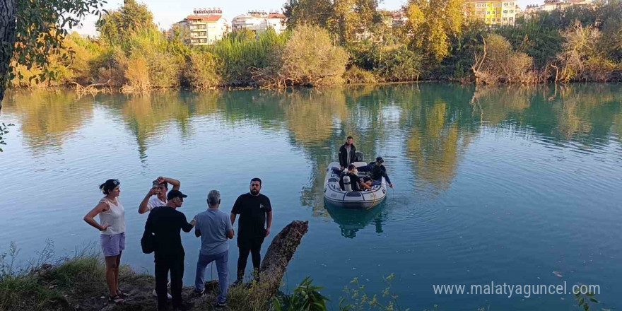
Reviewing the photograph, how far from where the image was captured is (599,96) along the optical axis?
33.4 metres

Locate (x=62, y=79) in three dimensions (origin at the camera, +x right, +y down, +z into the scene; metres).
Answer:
(-30.81, -9.42, 55.41)

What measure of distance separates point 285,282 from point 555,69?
152 feet

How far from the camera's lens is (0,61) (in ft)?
14.2

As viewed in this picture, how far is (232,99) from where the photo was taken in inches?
1563

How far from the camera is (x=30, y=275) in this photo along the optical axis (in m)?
5.88

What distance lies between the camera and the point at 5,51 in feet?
14.3

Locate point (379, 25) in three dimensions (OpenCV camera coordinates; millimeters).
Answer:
(8122, -15286, 52656)

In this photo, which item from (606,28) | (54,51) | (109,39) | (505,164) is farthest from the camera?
(109,39)

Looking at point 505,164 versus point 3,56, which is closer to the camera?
point 3,56

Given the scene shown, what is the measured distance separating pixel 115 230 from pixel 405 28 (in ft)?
163

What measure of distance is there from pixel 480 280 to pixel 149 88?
1936 inches

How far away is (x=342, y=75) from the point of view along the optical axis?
167 ft

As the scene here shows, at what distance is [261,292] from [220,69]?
4930cm

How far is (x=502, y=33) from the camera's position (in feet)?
159

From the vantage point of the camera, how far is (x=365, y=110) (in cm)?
2931

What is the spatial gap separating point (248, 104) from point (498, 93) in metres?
20.9

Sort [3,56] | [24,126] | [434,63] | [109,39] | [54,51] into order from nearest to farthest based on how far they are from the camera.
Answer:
[3,56]
[54,51]
[24,126]
[434,63]
[109,39]

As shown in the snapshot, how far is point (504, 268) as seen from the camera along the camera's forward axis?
26.2 ft

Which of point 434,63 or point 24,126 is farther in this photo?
point 434,63

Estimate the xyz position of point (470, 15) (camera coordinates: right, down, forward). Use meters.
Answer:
(17.79, -15.58, 49.88)

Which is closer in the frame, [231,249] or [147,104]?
[231,249]

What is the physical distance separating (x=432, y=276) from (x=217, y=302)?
3930mm
